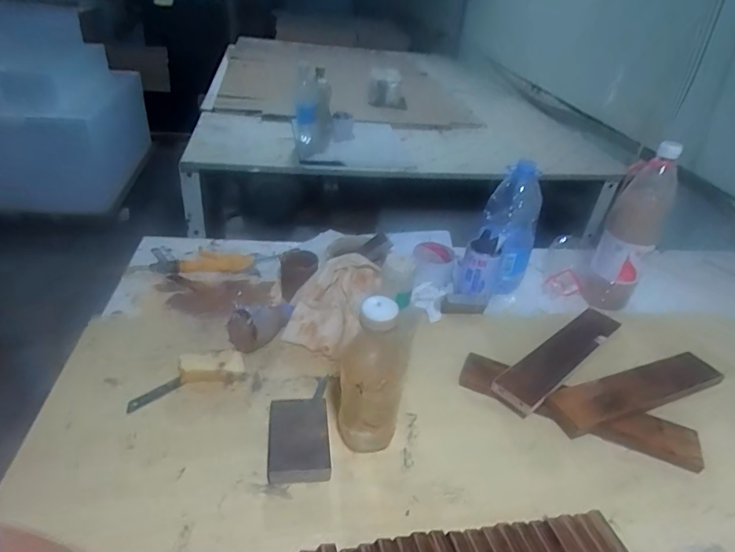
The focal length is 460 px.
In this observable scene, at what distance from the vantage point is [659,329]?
79.4 centimetres

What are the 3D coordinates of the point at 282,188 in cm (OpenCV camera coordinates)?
(-25.8, -26.5, 140.8)

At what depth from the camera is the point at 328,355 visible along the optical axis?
2.214 ft

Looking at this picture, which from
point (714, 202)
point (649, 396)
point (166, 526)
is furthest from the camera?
point (714, 202)

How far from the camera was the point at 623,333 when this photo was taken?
775 millimetres

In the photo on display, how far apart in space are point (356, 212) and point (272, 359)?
947mm

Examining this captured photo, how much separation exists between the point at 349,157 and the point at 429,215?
15.93 inches

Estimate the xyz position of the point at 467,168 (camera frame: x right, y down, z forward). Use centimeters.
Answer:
(30.0, -32.1, 139.2)

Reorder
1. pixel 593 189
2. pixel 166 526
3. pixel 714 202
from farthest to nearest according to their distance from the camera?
pixel 593 189, pixel 714 202, pixel 166 526

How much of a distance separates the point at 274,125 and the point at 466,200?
0.66 metres

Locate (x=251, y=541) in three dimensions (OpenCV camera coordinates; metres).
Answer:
(-0.117, 0.268, 0.469)

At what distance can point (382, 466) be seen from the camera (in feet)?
1.82

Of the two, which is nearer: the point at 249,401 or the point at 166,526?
the point at 166,526

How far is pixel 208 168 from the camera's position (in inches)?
48.43

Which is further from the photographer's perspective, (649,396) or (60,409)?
(649,396)

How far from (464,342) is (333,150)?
80.2cm

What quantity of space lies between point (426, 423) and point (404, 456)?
6.4 centimetres

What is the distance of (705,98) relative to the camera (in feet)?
3.85

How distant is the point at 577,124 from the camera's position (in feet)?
5.32

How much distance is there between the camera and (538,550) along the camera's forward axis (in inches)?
17.03

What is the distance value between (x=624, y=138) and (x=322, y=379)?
1.33 m

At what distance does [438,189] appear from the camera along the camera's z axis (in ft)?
4.76

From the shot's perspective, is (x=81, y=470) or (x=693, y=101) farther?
(x=693, y=101)
